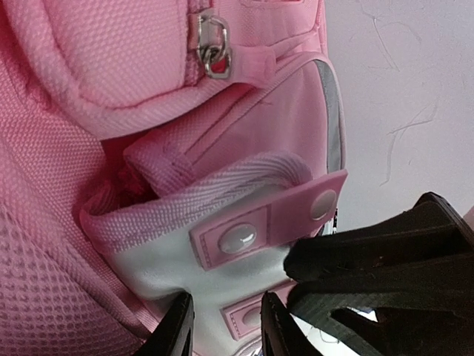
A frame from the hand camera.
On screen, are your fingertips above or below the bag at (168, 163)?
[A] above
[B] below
B
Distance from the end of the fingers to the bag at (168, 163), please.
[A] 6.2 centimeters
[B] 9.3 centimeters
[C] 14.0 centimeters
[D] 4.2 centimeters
A
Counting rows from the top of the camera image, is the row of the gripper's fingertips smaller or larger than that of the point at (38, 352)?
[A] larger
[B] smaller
B
